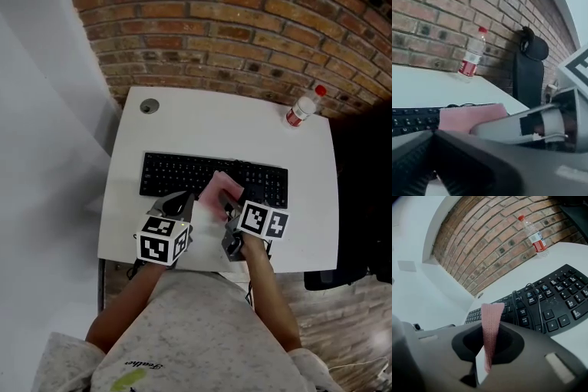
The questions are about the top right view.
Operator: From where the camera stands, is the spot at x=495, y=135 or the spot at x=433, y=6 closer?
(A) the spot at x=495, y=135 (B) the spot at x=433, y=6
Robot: A
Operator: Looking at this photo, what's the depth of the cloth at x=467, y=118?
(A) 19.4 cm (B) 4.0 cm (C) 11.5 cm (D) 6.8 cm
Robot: A
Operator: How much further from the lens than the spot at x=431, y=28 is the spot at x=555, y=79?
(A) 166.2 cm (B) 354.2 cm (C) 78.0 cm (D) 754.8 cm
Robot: A
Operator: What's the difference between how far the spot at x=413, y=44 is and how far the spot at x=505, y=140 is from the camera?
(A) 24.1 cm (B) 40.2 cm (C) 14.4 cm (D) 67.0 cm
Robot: A
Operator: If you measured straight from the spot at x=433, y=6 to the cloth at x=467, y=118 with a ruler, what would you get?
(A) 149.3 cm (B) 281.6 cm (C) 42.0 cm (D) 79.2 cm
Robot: C
